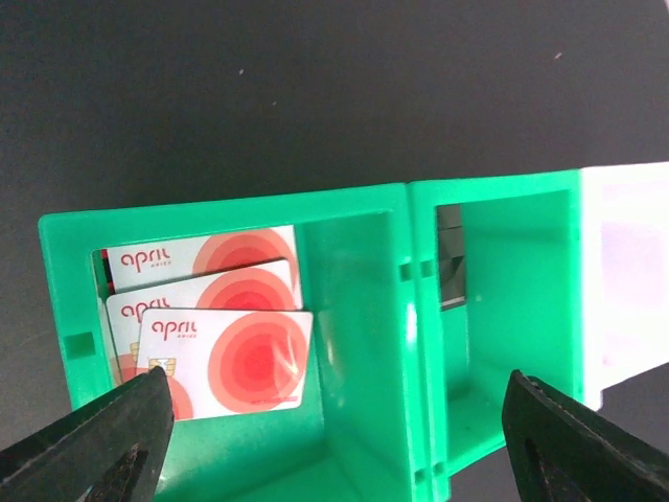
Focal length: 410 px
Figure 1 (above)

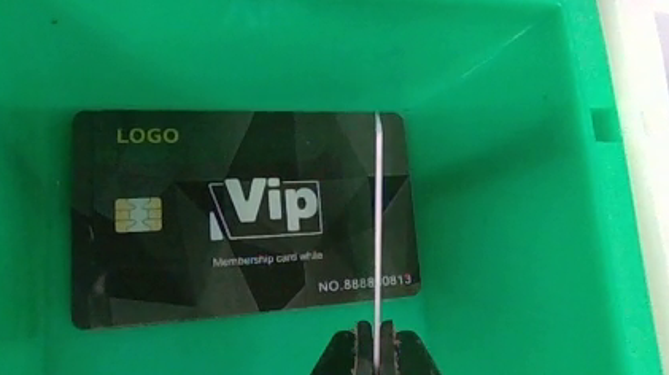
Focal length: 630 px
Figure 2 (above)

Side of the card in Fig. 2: left.
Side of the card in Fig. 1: left.
